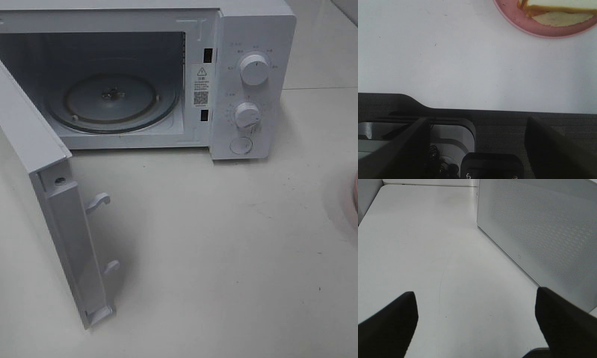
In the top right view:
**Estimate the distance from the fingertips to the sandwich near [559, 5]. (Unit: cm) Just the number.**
22.8

